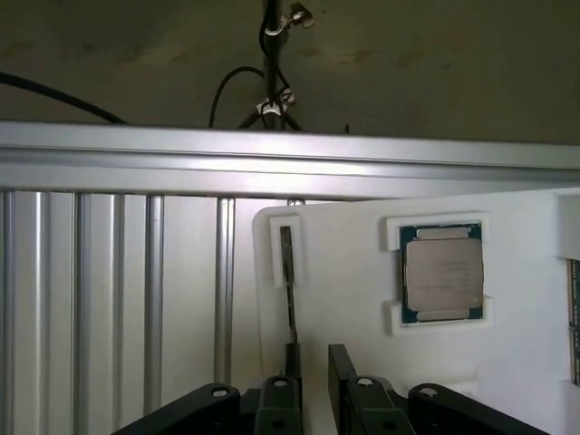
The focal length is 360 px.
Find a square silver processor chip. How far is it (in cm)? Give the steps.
Pixel: (444, 271)
Edges: (444, 238), (444, 318)
Apparent size = 318 - 238 = 80 px
Real size: about 4.3 cm
Distance = focal length * real size / apparent size = 360 * 4.3 / 80 = 19.4 cm
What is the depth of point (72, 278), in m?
0.195
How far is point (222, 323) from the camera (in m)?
0.203
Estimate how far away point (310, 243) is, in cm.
19.5
